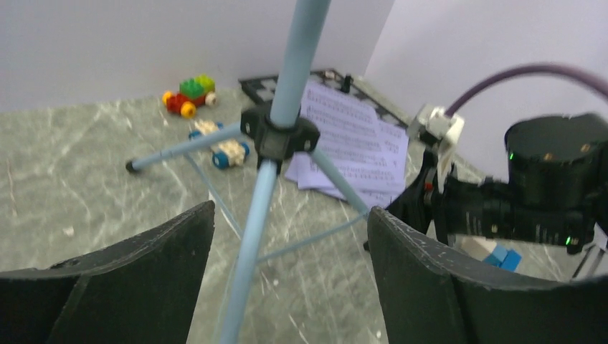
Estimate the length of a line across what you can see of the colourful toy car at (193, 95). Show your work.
Physical size ≈ 10.5 cm
Edges: (169, 111), (214, 83)
Size in pixels = √((214 - 169)² + (111 - 83)²) = 53 px
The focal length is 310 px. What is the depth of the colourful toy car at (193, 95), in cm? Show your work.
Distance from the camera = focal length · physical size / size in pixels = 310 · 10.5 / 53 = 61.4 cm
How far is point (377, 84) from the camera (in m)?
0.949
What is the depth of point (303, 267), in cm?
42.1
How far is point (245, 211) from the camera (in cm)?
46.4
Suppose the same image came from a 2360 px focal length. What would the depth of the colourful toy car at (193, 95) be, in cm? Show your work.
Distance from the camera = focal length · physical size / size in pixels = 2360 · 10.5 / 53 = 467.5 cm
